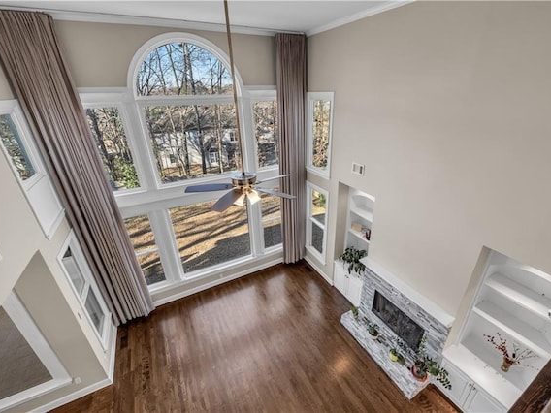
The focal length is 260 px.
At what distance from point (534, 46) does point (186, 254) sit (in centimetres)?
588

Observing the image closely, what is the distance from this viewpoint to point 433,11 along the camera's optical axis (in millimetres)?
2612

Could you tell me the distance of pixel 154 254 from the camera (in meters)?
5.09

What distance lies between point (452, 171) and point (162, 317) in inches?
213

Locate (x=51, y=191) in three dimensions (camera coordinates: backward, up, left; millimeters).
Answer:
(-3550, 201, 2935)

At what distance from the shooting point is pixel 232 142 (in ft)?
16.5

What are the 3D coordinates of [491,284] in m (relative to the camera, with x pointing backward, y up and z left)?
(-2.87, -0.92, -2.54)

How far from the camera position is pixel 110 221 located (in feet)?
13.5

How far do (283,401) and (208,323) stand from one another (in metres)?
1.99

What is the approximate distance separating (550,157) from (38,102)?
17.8ft

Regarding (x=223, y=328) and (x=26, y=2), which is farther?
(x=223, y=328)

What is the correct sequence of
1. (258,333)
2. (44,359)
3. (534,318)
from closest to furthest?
(534,318) < (44,359) < (258,333)

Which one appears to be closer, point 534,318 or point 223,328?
point 534,318

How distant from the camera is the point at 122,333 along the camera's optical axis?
4788 millimetres

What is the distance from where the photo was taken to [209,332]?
4728 mm

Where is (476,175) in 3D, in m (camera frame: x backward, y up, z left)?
(-2.57, 0.32, -2.11)

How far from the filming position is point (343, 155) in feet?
14.3

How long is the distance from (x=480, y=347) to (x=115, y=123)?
6.14m

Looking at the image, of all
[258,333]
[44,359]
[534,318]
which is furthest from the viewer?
[258,333]

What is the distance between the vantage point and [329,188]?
4909 millimetres

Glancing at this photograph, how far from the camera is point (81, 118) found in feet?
11.8

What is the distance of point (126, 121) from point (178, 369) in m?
3.95

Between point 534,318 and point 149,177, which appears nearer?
point 534,318
